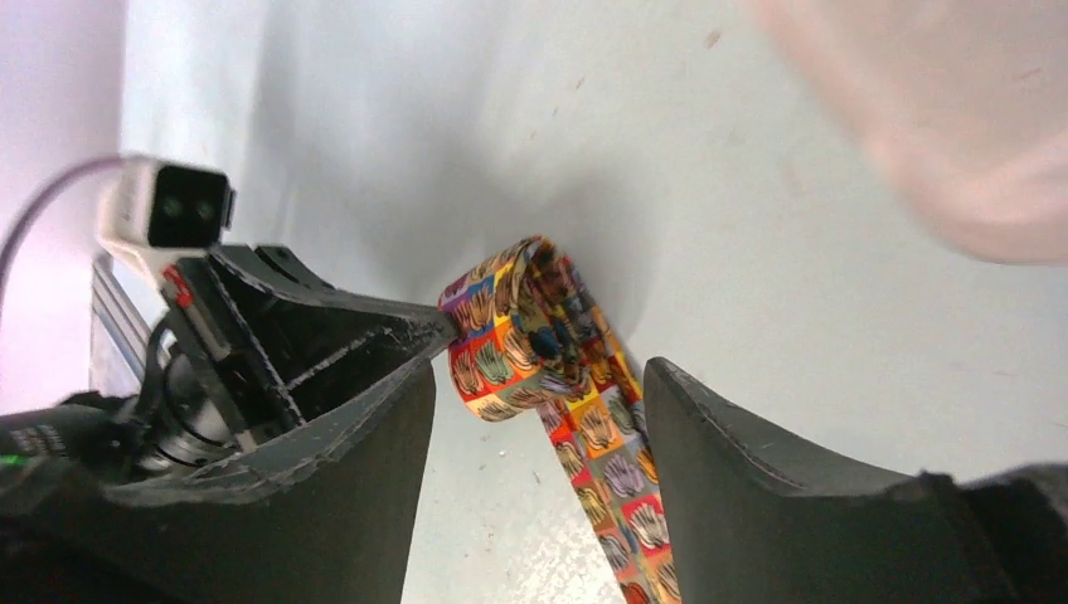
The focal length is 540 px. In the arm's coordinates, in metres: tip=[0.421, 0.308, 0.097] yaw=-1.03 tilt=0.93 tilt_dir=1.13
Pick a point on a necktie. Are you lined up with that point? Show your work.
Necktie: at (535, 351)
Where the gripper would land, going straight down: (671, 318)
Offset right in the image ≈ -0.039 m
Offset up in the image ≈ -0.011 m
Image right, in the arm's axes = (cos(yaw), sin(yaw)) = (cos(-1.03), sin(-1.03)) = (0.515, -0.857)
Image up, in the arm's axes = (-sin(yaw), cos(yaw)) = (0.857, 0.515)
Move = offset right × image right + offset up × image up = -0.039 × (0.515, -0.857) + (-0.011) × (0.857, 0.515) = (-0.030, 0.028) m
Goal = tip + move = (0.421, 0.308) + (-0.030, 0.028) = (0.391, 0.336) m
Distance to move = √((-0.030)² + 0.028²) = 0.041 m
Lined up (within 0.02 m)? 0.041 ≥ 0.02, so no
